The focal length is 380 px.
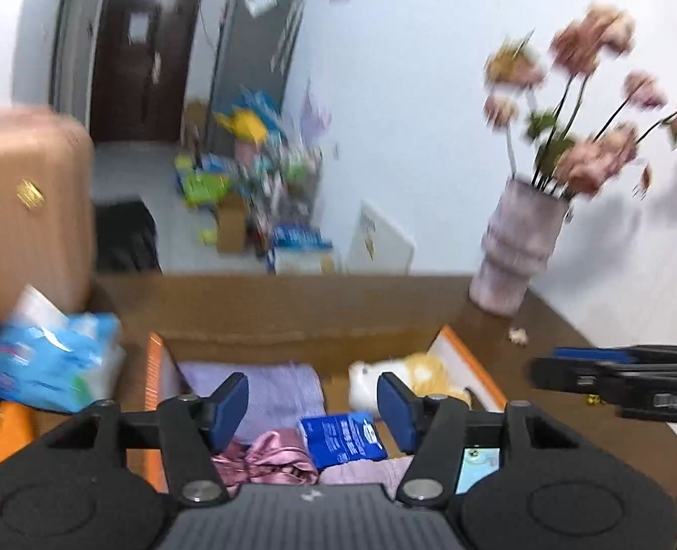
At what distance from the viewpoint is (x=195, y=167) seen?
2822 millimetres

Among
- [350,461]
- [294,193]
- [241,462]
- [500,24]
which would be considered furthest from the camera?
[294,193]

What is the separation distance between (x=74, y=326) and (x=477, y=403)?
42.3 centimetres

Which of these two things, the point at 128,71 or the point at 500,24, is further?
the point at 128,71

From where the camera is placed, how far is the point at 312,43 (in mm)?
2142

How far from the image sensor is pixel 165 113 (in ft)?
12.599

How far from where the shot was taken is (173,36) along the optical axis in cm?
338.3

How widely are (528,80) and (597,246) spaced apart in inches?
19.47

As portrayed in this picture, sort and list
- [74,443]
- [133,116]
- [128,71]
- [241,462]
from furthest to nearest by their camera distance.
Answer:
[133,116], [128,71], [241,462], [74,443]

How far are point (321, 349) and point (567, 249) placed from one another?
64.2cm

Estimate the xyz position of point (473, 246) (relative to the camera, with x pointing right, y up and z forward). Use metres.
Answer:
(0.388, 0.083, 1.038)

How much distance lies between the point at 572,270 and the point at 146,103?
14.764ft

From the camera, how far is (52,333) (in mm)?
276

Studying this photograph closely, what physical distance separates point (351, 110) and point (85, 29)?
11.029 ft

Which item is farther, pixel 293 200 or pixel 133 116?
pixel 133 116

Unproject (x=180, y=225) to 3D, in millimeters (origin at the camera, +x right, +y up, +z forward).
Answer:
(-1047, 339, 2354)

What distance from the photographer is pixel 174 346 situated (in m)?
0.331

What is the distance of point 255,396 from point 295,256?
1.393 m

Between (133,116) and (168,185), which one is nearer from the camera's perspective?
(168,185)

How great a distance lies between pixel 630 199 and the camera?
574mm

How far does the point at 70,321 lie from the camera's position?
29.9 centimetres

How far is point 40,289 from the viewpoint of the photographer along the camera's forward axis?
0.326m

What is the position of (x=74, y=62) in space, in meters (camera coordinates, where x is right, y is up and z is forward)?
(-2.566, 2.160, 2.612)
